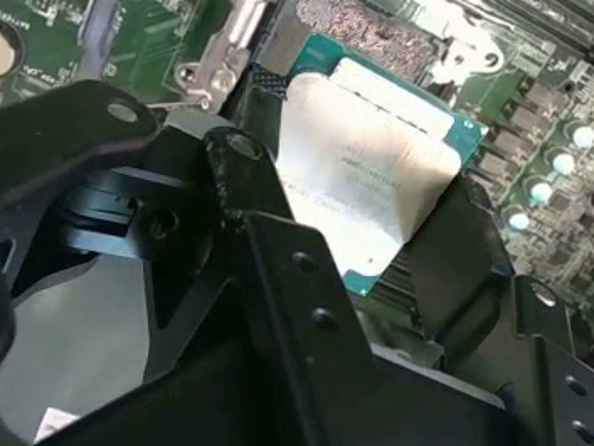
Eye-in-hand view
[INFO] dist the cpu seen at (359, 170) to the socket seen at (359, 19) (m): 0.098
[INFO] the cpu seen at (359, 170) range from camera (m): 0.151
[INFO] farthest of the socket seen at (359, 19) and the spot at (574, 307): spot at (574, 307)
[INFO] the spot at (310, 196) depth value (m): 0.153
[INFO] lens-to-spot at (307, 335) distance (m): 0.078
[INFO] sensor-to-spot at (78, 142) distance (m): 0.096
